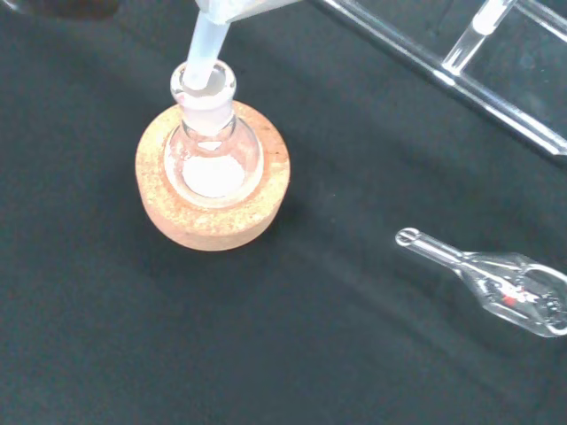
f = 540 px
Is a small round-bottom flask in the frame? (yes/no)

Yes

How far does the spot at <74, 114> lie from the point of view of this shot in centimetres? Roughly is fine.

30 cm

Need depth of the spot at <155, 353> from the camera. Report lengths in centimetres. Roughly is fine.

27 cm

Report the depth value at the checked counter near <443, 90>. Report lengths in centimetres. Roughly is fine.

The camera can't see the checked counter from here.

